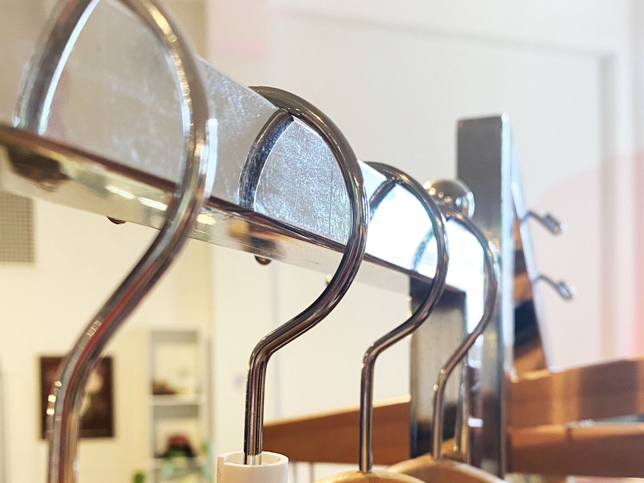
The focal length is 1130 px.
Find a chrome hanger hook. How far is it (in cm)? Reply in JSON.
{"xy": [337, 278], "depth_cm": 24.7}
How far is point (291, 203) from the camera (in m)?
0.238
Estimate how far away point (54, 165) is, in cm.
19.2
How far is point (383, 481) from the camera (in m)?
0.291
